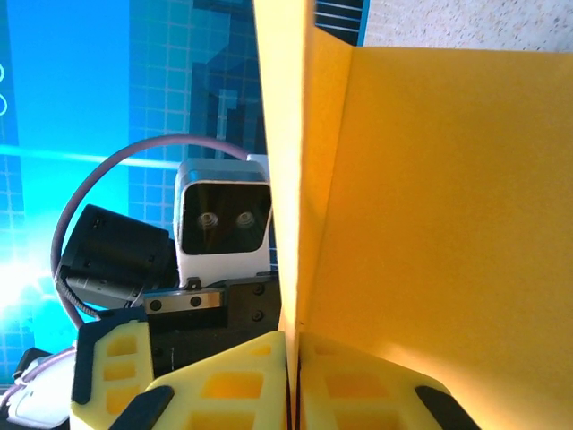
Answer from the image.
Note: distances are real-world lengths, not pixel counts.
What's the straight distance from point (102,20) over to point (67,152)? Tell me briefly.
My estimate is 0.235 m.
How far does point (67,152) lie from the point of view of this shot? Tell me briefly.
The camera is 0.618 m from point (67,152).
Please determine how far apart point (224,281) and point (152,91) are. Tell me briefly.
~0.561 m
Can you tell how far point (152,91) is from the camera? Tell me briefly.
Estimated at 0.633 m.
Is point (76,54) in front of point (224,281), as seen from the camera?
No
